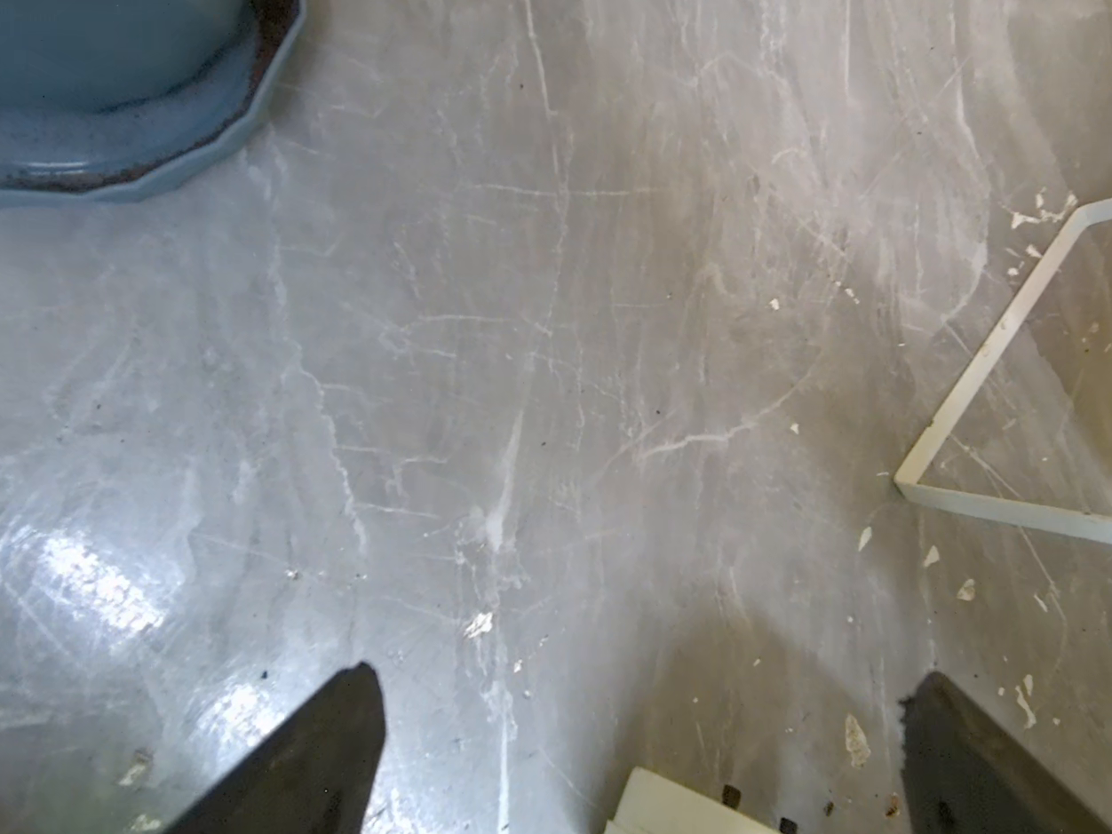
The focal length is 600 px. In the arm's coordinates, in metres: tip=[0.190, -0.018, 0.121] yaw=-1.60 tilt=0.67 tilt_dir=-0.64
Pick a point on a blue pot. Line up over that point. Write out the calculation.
Blue pot: at (5, 17)
Going straight down, the gripper lands at: (488, 550)
Offset right in the image: about -0.105 m
Offset up in the image: about 0.116 m
Image right, in the arm's axes = (cos(yaw), sin(yaw)) = (cos(-1.60), sin(-1.60)) = (-0.029, -1.000)
Image up, in the arm's axes = (-sin(yaw), cos(yaw)) = (1.000, -0.029)
Move = offset right * image right + offset up * image up = -0.105 * (-0.029, -1.000) + 0.116 * (1.000, -0.029) = (0.119, 0.102) m
Goal = tip + move = (0.190, -0.018) + (0.119, 0.102) = (0.309, 0.084) m
Length of the move = sqrt(0.119^2 + 0.102^2) = 0.157 m
Lined up before the move (within 0.02 m)? 0.157 >= 0.02, so no
